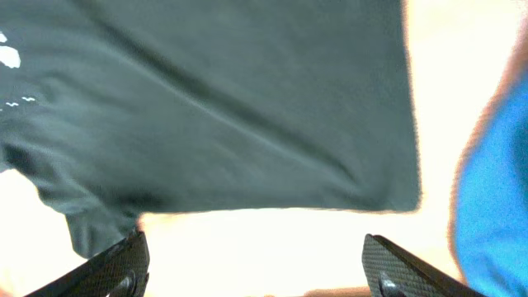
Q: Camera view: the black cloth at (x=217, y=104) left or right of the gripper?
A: Left.
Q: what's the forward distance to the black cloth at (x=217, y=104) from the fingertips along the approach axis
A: 19.9 cm.
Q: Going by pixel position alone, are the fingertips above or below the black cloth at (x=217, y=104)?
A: Below.
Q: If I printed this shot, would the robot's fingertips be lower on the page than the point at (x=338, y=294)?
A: No.
